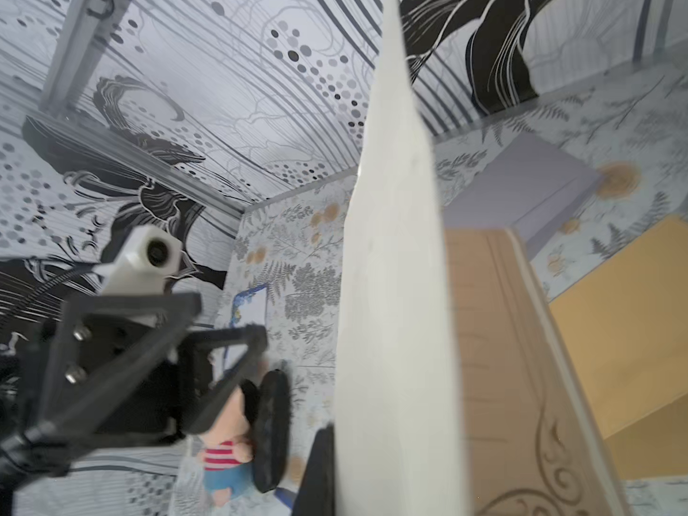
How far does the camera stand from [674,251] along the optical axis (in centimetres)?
29.3

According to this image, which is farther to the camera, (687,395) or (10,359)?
(687,395)

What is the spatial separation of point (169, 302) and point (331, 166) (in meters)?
0.527

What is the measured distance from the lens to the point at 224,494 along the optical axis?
477mm

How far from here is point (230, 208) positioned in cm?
86.9

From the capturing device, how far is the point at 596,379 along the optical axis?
0.977ft

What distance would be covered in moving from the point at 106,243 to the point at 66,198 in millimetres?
104

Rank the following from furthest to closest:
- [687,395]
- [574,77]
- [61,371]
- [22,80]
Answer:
[22,80]
[574,77]
[687,395]
[61,371]

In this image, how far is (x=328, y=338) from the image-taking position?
517 mm

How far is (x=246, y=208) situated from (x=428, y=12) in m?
0.640

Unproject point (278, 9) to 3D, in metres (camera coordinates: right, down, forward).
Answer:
(-0.082, -0.285, 0.394)

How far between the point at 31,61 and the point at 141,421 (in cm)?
64.4

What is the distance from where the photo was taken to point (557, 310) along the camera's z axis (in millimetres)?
333

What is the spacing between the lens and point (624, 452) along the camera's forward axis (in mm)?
263

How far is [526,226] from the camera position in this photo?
1.246ft

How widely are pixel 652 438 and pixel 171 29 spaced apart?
663mm

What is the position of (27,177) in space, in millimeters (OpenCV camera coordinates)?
(-588, -139, 572)

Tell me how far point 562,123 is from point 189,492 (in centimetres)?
84.6

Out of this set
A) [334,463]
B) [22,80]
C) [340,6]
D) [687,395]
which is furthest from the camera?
[22,80]

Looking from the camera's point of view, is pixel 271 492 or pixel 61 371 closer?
pixel 61 371

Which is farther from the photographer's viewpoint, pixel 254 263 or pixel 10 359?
pixel 254 263

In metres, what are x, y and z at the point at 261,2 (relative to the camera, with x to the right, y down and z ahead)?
(-0.102, -0.289, 0.389)

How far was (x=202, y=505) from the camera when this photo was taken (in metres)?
0.583
